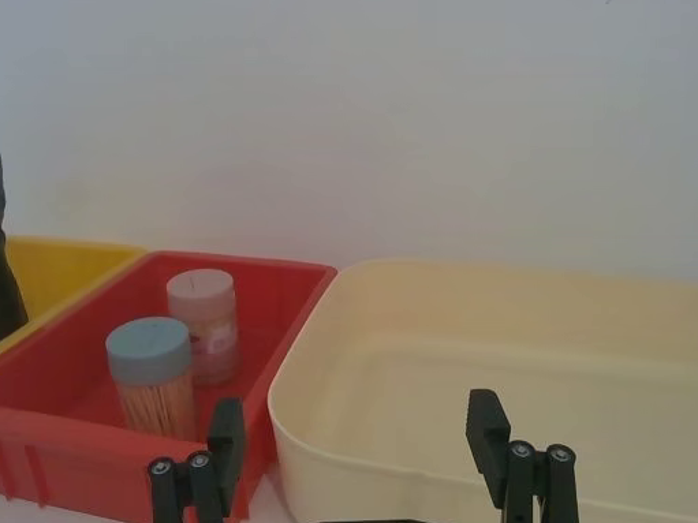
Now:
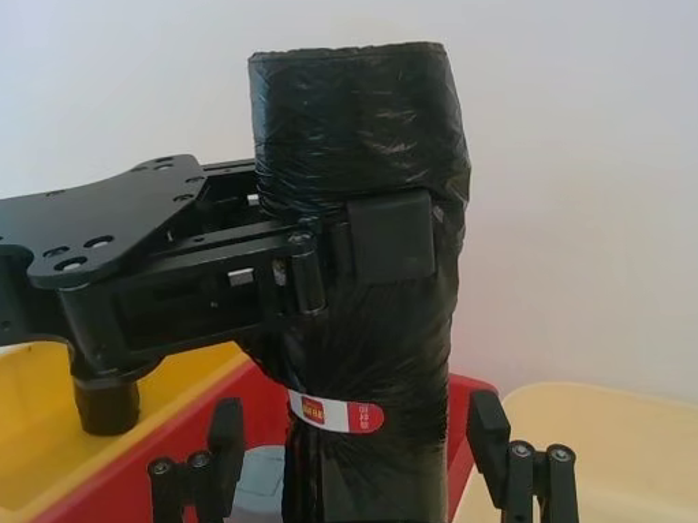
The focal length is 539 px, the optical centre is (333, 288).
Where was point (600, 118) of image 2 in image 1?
[403, 32]
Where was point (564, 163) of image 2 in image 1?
[380, 72]
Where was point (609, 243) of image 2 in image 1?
[421, 138]
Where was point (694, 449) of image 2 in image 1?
[489, 294]
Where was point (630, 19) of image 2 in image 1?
out of view
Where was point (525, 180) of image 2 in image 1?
[351, 89]
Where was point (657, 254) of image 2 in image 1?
[456, 144]
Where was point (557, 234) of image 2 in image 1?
[381, 134]
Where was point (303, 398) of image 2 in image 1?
moved
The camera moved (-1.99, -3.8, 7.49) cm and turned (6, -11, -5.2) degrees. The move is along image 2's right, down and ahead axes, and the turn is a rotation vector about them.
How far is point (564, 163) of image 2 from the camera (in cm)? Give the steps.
Same point in image 1: (380, 72)
Lens distortion: small
With the camera's turn undone = (380, 72) rotated by (-6, 11, 5.2) degrees = (501, 138)
Parallax in x = 501 - 564 = -63 px
Pixels from centre = 501 - 333 = 168 px
Depth = (focal length * move right - pixels from centre * move ahead) / parallax = (539 * (-1.99) - 168 * 7.49) / (-63) = (-1072.61 - 1258.32) / (-63) = -2330.93 / (-63) = 37.0 cm
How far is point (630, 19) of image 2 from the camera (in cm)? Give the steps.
Same point in image 1: out of view, so can't triangulate
Estimated depth ~ 31.5 cm
